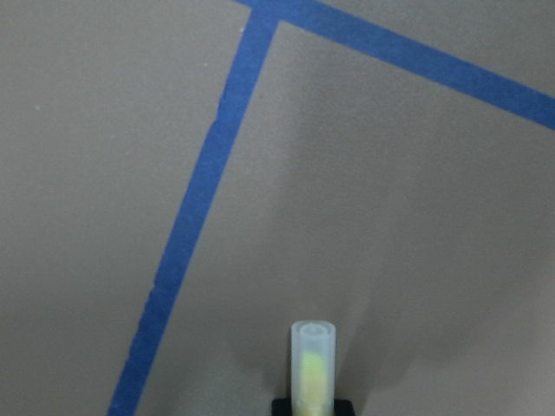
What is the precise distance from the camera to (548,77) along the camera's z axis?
0.139m

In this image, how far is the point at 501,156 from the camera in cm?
14.2

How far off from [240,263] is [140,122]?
6.2 cm

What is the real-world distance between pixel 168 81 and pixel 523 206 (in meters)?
0.134

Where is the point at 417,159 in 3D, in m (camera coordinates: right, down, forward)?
(0.050, -0.017, 0.142)

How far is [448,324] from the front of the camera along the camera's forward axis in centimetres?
15.0

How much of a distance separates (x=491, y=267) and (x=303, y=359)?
7.7cm

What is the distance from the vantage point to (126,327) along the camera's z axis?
5.92 inches

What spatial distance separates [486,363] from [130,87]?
0.546 ft

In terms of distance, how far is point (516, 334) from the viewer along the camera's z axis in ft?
0.496

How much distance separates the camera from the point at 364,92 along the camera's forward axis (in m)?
0.139

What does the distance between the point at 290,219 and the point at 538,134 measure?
9.3cm

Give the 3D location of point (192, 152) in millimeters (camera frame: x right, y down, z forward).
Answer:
(-30, -19, 142)

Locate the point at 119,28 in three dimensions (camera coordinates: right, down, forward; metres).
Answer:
(-0.054, -0.061, 0.136)

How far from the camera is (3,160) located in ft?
0.467

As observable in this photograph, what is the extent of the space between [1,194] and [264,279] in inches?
3.93

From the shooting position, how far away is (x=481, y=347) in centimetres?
15.2

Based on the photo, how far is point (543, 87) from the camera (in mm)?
139
